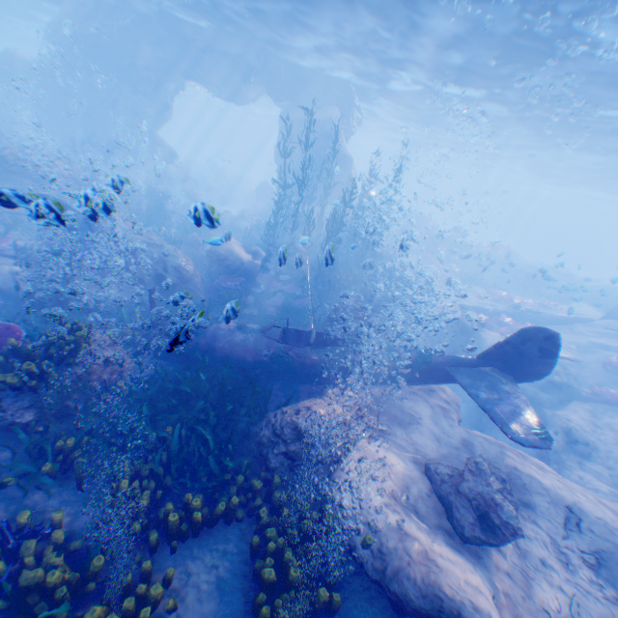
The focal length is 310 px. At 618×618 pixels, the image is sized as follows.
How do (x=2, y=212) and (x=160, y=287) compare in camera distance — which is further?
(x=2, y=212)

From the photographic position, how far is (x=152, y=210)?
19500 millimetres

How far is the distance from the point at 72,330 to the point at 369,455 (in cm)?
680

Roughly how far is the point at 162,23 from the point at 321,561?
30.9 meters

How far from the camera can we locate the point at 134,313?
1098cm

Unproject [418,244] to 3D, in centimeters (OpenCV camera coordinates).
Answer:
(1082, -634, 3050)

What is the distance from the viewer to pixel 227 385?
814 cm

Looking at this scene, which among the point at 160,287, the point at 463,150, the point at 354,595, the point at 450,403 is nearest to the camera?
the point at 354,595

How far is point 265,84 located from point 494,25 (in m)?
17.3

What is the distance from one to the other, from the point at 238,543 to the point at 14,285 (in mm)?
11523

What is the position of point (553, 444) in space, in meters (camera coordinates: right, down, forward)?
(8.78, 4.87, 11.09)

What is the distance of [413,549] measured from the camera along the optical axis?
4824mm

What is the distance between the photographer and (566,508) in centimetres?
633

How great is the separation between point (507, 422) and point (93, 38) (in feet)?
112

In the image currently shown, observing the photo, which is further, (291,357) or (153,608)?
(291,357)

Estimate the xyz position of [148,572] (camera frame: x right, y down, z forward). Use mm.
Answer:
(-2205, 3609, 4238)

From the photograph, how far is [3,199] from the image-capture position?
4520 millimetres

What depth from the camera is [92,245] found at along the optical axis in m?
11.1

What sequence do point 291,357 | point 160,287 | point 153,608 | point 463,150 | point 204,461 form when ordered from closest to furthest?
point 153,608 < point 204,461 < point 291,357 < point 160,287 < point 463,150

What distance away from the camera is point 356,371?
27.1 feet

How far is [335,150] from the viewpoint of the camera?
1795 centimetres

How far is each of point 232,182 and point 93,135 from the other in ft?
62.2

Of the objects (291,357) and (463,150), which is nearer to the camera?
(291,357)
